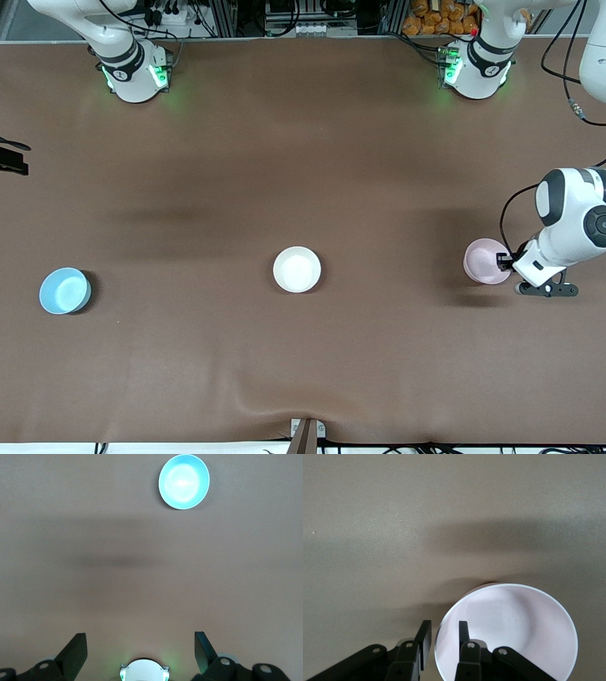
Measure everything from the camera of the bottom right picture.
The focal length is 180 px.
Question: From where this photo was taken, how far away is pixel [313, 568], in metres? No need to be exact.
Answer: 0.19 metres

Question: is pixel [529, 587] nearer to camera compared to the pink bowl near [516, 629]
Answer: Yes

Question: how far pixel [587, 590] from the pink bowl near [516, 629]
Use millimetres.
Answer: 84 millimetres

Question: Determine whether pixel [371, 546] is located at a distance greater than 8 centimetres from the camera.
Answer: Yes

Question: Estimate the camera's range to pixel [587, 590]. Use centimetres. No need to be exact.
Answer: 19 centimetres

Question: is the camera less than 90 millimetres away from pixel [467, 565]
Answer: No

